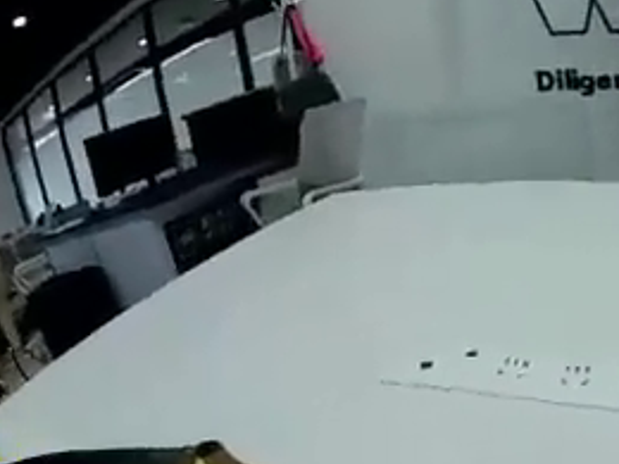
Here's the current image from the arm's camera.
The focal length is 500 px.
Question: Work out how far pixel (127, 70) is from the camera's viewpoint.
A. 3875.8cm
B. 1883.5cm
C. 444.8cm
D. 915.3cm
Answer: C

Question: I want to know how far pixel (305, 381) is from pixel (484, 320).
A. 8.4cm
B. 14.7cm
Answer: B

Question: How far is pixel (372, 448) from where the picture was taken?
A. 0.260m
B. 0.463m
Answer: A

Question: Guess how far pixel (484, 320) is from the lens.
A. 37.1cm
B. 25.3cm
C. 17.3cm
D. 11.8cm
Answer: A

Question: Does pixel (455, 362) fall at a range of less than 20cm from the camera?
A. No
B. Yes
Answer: A

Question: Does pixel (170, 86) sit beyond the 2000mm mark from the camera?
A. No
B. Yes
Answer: B

